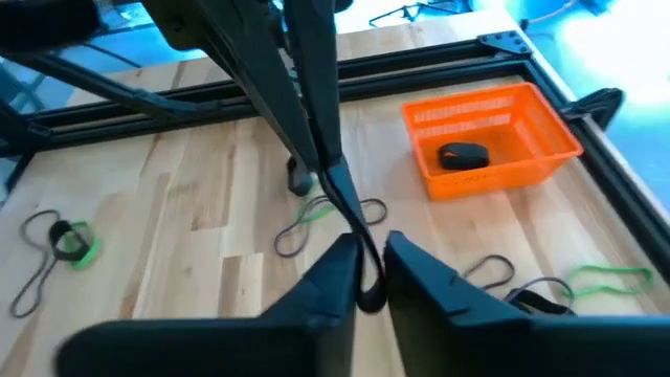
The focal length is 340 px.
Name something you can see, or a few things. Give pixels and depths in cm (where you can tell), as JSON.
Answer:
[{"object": "orange basket", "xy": [492, 137], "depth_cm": 41.0}, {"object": "black rubber band", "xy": [373, 300]}]

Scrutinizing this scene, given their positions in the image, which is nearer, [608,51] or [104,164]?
[104,164]

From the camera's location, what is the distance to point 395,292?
88 mm

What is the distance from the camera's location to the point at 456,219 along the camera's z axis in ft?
1.16

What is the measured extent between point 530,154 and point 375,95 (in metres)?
0.21

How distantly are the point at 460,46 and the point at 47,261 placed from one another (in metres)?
0.60

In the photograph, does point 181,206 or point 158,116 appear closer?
point 181,206

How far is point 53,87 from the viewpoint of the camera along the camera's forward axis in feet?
6.92

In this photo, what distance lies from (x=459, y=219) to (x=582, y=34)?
217.8 centimetres

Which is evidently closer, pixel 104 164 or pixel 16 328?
pixel 16 328

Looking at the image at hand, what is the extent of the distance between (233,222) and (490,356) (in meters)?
0.37

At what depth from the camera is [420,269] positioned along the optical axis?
76mm

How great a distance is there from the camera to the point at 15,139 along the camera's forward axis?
0.48m

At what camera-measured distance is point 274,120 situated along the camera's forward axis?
0.10 meters

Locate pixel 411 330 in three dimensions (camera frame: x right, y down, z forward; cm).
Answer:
(1.6, 3.2, 7.6)

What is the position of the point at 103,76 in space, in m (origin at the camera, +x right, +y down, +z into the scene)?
(-0.306, -0.143, 0.431)

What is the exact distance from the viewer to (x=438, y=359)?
0.06 m

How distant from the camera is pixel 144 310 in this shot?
337mm
